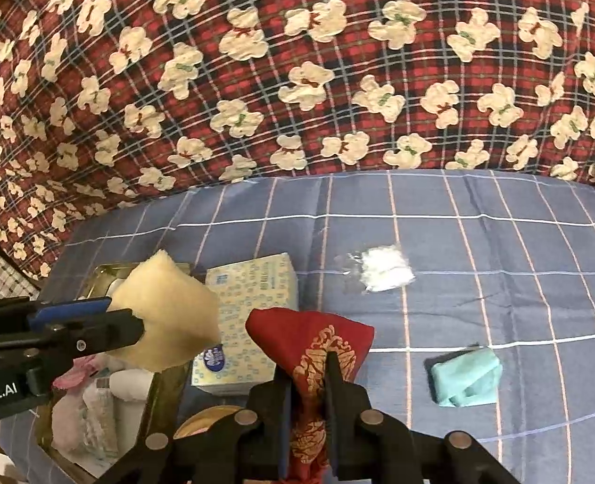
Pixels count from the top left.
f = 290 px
What's the 3D distance the spot at pixel x=136, y=233 to the red pouch located at x=310, y=343? (Unit: cm) Approximately 48.0 cm
closer to camera: the red pouch located at x=310, y=343 or the blue checked cloth located at x=513, y=244? The red pouch
The spot at pixel x=112, y=425 is less than 10 cm from camera, true? Reply YES or NO. NO
distance from the blue checked cloth located at x=513, y=244 to the spot at pixel x=193, y=69? (Unit: cm) Approximately 47.2 cm
From where this photo was taken, how far away is the spot at pixel x=164, y=246? (Unit: cm) Approximately 42.7 cm
Is the spot at pixel x=266, y=429 less than 15 cm away from where the picture was taken? Reply YES or NO. YES
What depth does the camera see the spot at pixel x=193, y=69 at? (Unit: cm) Approximately 31.7 cm
How far does the spot at pixel x=301, y=321 lie from the point of view of this shot? (Unit: cm) Approximately 11.7 cm
